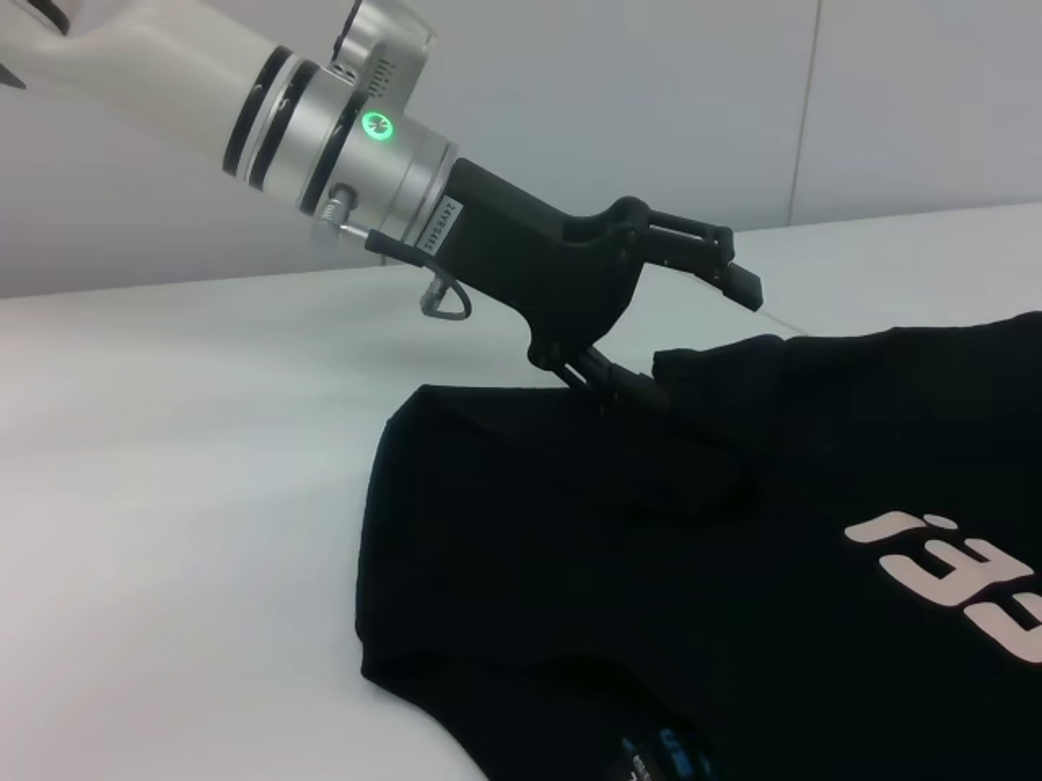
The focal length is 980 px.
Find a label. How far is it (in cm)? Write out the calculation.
Pixel: (440, 226)
Opposite edges: (424, 251), (455, 200)
Span in pixels = sqrt((455 - 424)^2 + (251 - 200)^2) = 60 px
Physical span: about 2.7 cm
Distance from the camera = focal length * physical span / span in pixels = 980 * 2.7 / 60 = 44.1 cm
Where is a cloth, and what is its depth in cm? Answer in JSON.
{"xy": [766, 581], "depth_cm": 37.4}
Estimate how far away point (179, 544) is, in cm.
38.8
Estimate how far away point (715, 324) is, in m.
0.643
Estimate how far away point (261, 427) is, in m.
0.487
